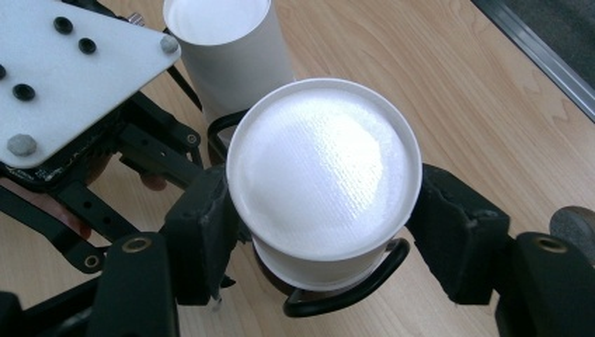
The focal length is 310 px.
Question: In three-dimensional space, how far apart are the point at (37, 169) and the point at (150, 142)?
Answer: about 0.045 meters

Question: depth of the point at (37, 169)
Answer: about 0.118 meters

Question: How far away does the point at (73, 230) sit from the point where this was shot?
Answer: about 0.131 meters

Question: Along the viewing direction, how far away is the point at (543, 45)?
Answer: about 1.111 meters

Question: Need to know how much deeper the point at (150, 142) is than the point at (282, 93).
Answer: about 0.058 meters

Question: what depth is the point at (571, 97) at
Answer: about 1.036 meters

